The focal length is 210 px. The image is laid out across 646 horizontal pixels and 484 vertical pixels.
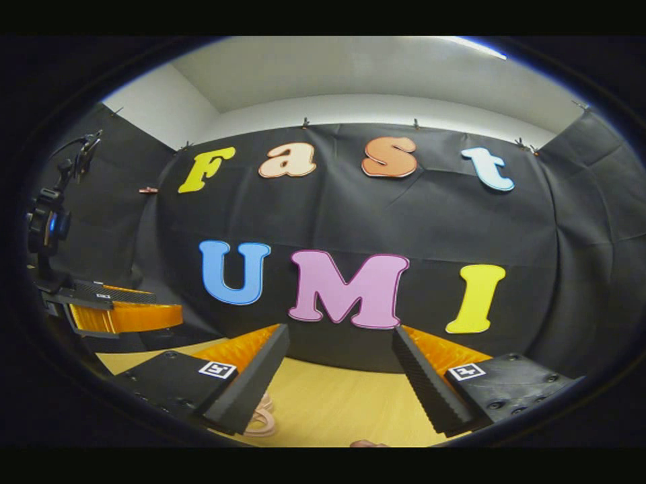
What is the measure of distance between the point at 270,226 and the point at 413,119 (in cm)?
82.2

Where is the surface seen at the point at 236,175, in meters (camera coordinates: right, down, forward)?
(-0.385, -0.337, 0.790)

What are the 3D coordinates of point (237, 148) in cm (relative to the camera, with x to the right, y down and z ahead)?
(-42.8, -53.0, 82.6)

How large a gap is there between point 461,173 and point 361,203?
1.340 feet

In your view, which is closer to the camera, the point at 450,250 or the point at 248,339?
the point at 248,339

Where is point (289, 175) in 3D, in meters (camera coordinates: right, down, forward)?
(-0.131, -0.292, 0.734)

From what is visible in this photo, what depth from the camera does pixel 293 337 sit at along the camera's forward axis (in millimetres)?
656

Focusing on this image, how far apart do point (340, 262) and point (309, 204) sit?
248 mm

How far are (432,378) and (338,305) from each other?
57.9 centimetres

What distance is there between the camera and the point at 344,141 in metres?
0.707

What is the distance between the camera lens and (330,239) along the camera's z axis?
649mm

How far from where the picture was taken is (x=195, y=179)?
769mm

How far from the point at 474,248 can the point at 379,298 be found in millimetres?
372

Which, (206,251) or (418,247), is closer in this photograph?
(418,247)

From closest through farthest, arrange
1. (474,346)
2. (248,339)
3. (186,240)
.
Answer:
(248,339)
(474,346)
(186,240)

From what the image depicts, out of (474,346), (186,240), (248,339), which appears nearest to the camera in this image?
(248,339)

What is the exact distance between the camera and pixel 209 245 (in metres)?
0.752

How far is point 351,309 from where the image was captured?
60.6 centimetres

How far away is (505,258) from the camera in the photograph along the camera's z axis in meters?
0.479

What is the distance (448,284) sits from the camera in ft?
1.752

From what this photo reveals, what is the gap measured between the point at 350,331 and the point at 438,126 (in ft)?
3.406

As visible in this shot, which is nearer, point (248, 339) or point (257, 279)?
point (248, 339)

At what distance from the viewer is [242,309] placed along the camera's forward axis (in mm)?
710
